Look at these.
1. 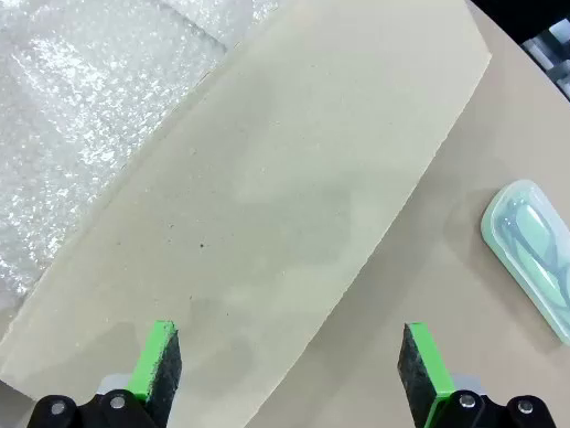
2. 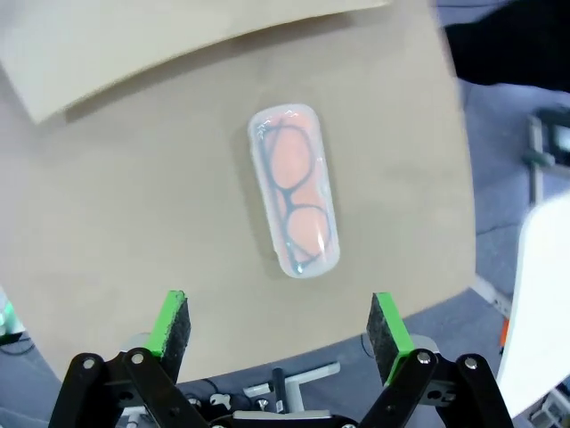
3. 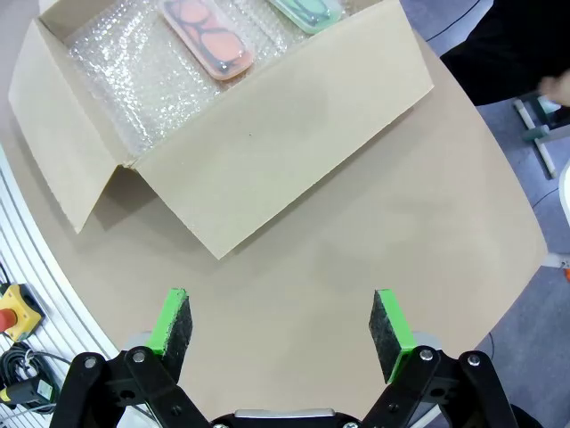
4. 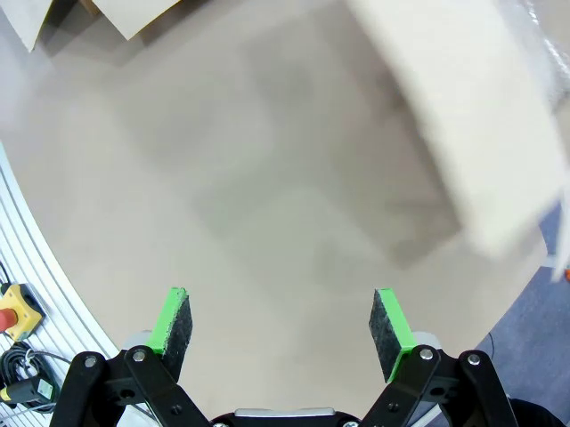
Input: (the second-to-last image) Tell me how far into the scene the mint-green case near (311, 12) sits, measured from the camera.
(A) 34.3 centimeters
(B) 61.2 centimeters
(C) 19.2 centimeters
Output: A
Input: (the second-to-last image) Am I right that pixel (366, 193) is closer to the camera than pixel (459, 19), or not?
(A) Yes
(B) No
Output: A
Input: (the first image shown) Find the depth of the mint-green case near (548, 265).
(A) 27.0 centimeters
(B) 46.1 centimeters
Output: A
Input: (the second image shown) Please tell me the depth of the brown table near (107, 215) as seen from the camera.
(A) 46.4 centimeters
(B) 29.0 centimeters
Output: B
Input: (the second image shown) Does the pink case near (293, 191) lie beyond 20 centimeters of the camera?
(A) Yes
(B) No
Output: A
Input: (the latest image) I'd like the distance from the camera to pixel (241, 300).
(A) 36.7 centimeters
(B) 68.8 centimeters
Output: A
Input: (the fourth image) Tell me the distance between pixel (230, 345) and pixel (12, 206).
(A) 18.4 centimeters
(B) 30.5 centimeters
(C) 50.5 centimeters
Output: C
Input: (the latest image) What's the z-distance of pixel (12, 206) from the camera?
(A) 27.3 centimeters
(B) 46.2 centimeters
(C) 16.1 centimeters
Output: B
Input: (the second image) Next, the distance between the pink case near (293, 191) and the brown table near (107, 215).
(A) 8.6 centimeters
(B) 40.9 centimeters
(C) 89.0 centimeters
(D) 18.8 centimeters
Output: D
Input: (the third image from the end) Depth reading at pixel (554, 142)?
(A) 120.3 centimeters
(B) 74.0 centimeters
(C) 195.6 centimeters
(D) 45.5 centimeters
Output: A
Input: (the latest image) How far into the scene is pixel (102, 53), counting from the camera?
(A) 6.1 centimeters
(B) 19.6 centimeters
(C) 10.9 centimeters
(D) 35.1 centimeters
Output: D
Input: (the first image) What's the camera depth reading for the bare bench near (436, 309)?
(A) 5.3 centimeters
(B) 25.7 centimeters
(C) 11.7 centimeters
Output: B
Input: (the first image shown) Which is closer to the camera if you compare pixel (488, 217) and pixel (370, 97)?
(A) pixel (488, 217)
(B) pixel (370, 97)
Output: B
